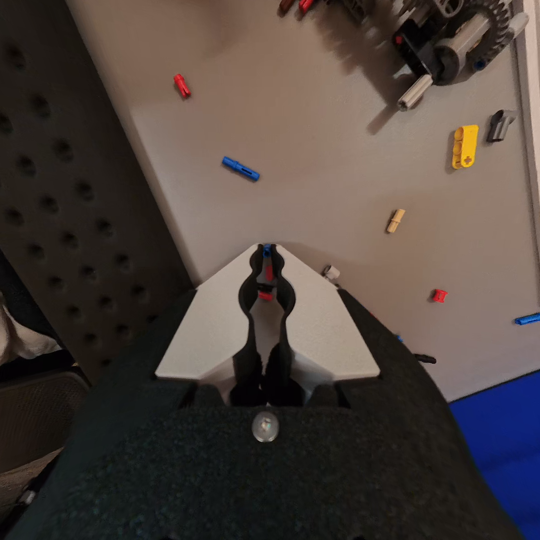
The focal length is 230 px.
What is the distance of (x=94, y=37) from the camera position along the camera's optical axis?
0.12 m

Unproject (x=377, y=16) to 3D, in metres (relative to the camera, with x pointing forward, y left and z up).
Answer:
(0.123, -0.058, 0.138)

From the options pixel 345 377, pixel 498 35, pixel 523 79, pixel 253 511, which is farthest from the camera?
pixel 523 79

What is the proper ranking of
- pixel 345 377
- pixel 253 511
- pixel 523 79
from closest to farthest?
1. pixel 253 511
2. pixel 345 377
3. pixel 523 79

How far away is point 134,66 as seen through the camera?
12.9 cm

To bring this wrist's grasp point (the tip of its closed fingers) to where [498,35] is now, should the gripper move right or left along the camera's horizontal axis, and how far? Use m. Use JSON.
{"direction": "right", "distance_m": 0.109}

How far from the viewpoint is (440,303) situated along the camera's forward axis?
0.17 meters

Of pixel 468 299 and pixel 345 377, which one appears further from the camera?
pixel 468 299

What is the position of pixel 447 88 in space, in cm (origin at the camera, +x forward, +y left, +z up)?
(13.3, -10.4, 10.7)

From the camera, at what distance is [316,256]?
0.16m

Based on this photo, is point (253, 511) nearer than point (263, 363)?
Yes

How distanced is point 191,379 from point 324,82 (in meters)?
0.17

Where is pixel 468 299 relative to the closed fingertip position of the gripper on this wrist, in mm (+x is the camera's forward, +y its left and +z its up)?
(18, -150, -37)

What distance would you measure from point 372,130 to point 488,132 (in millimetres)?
71

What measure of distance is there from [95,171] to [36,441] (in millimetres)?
287

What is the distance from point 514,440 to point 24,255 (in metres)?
0.34

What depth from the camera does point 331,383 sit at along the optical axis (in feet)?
0.21

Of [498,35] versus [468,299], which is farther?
[468,299]

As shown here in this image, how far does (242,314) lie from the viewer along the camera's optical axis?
0.08 m

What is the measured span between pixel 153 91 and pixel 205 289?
12.6 centimetres

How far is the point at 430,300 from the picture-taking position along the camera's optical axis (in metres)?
0.17

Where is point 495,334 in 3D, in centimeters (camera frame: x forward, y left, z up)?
(17.9, -17.8, -5.1)

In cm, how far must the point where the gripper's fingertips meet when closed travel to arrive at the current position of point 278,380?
11.0

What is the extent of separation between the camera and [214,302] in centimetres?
8.9

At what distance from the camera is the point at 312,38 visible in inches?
4.97

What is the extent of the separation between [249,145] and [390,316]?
15.8cm

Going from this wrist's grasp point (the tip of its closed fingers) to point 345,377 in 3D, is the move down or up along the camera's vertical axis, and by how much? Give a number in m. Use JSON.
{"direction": "down", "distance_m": 0.045}
